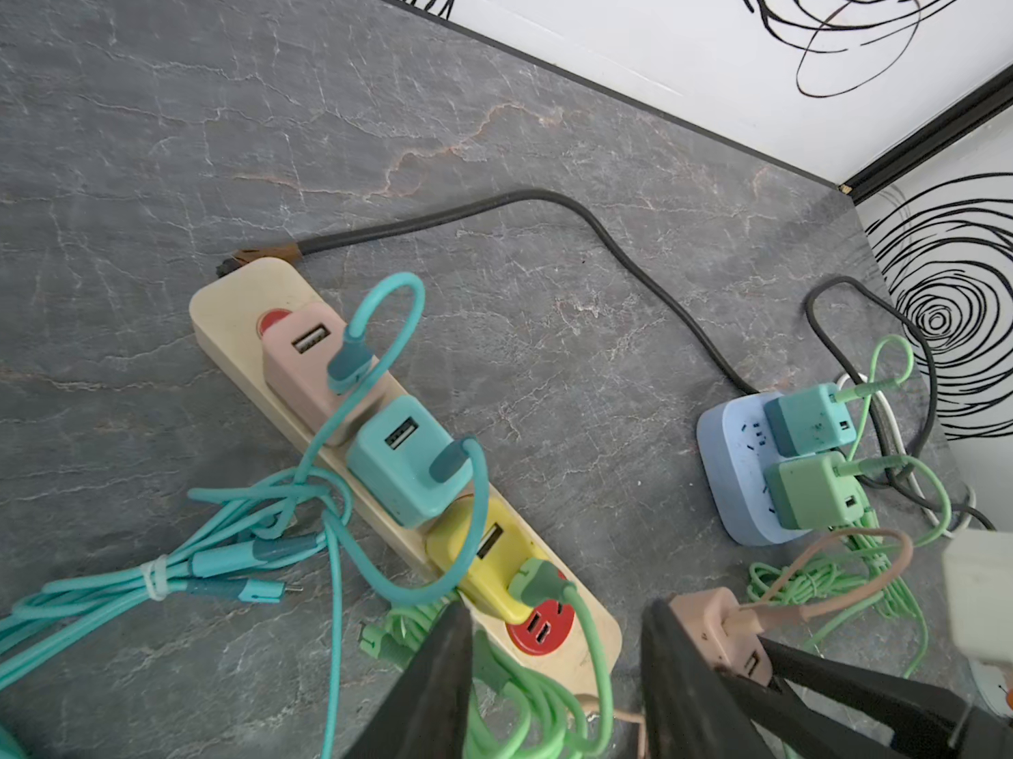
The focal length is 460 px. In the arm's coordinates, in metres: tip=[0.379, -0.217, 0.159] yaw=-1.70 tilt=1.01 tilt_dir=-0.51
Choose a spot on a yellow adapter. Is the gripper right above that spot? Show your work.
Yellow adapter: pixel (506, 548)
Where the gripper would land: (395, 598)
Gap right in the image ≈ 0.020 m
Gap up in the image ≈ 0.017 m
Image right, in the arm's axes = (cos(yaw), sin(yaw)) = (cos(-1.70), sin(-1.70)) = (-0.129, -0.992)
Image up, in the arm's axes = (-sin(yaw), cos(yaw)) = (0.992, -0.129)
Move = gap right · image right + gap up · image up = 0.020 · (-0.129, -0.992) + 0.017 · (0.992, -0.129) = (0.014, -0.022) m
Goal = tip + move = (0.379, -0.217) + (0.014, -0.022) = (0.393, -0.239) m
Distance to move = √(0.014² + (-0.022)²) = 0.026 m
Lined up (within 0.02 m)? 0.026 ≥ 0.02, so no
